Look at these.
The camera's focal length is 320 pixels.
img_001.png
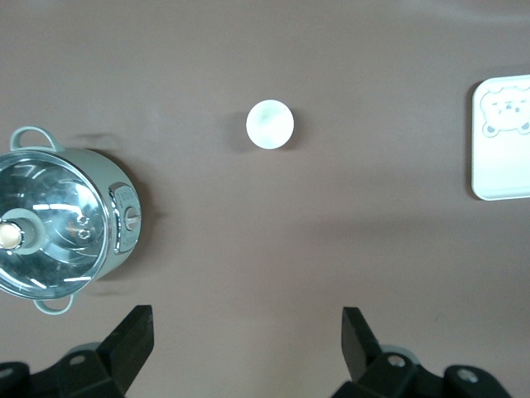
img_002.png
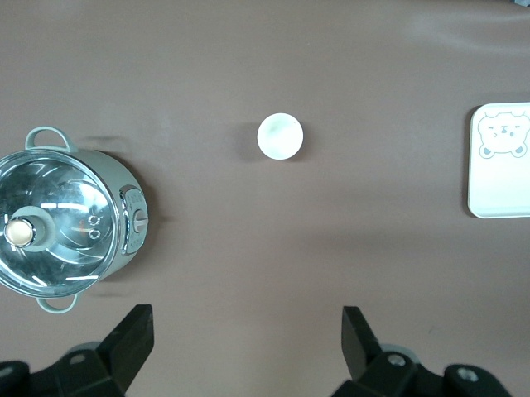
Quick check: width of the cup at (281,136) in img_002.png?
From the image, the width of the cup at (281,136) in img_002.png is estimated at 80 millimeters.
